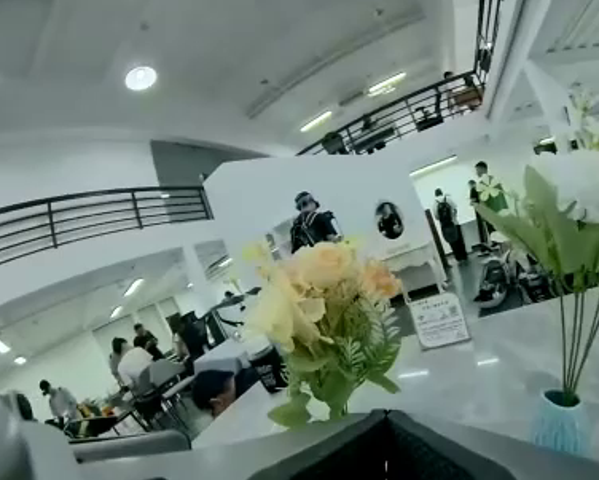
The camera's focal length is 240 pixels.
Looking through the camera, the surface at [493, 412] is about 193 mm away.
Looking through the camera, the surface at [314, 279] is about 165 mm away.
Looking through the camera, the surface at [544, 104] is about 1535 mm away.
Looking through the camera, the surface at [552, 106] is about 1453 mm away.
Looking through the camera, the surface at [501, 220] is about 141 mm away.
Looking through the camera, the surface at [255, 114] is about 6747 mm away.
